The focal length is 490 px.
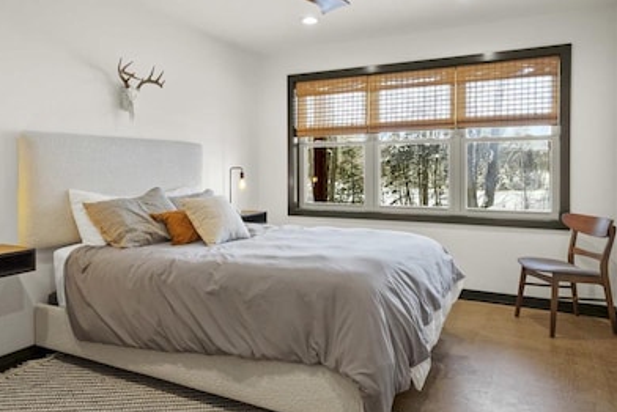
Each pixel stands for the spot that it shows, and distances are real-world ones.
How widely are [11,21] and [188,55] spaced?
5.51 feet

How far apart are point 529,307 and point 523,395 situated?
186 centimetres

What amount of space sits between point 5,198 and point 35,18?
3.94 ft

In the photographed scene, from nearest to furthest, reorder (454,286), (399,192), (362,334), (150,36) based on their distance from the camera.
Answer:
1. (362,334)
2. (454,286)
3. (150,36)
4. (399,192)

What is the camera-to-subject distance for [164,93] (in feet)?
13.7

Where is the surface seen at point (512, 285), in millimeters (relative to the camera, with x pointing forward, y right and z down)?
(4564, 1823, 700)

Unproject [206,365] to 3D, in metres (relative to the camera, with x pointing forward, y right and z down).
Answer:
(2.58, -0.52, 0.81)

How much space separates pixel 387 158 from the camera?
5.15 meters

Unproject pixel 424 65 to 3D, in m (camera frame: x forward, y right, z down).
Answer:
(4.76, 1.12, -1.38)

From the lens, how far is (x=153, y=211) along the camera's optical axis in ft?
11.2

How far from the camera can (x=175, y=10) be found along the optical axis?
157 inches

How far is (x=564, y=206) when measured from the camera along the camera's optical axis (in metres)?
4.39

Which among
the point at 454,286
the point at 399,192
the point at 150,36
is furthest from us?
the point at 399,192

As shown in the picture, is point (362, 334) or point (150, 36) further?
point (150, 36)

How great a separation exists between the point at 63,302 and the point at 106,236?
476 mm

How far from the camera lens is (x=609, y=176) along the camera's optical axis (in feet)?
13.8

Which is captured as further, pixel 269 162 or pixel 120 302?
pixel 269 162

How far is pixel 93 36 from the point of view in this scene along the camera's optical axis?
3.52m

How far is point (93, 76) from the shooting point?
3536mm

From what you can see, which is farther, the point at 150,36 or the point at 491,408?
the point at 150,36

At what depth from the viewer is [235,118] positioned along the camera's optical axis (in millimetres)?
5214

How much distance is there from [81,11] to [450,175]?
351 centimetres

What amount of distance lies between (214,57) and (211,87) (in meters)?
0.32
